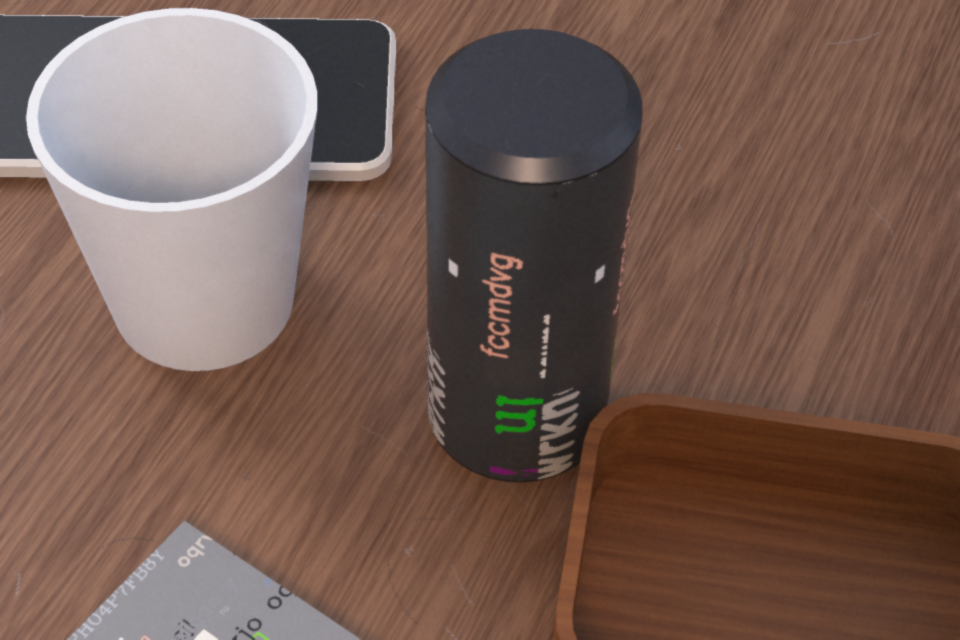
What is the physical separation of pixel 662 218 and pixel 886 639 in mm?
165

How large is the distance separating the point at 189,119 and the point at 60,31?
0.109 m

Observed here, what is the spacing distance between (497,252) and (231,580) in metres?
0.123

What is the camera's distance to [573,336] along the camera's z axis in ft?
1.559

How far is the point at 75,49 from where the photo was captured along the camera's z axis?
0.516 meters

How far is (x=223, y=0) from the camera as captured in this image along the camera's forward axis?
25.89 inches

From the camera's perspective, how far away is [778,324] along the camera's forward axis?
1.860ft

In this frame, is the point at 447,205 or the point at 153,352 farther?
the point at 153,352

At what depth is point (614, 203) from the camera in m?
0.444

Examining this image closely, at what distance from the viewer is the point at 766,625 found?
496mm

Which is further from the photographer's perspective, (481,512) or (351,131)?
(351,131)

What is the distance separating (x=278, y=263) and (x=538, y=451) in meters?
0.093

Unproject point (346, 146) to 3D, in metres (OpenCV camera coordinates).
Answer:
(-0.044, -0.058, 0.601)

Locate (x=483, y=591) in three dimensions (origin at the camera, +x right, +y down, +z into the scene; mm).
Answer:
(1, 76, 505)

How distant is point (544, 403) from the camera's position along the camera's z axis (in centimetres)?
49.4

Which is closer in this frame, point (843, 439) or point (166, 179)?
point (843, 439)

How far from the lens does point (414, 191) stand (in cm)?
60.0
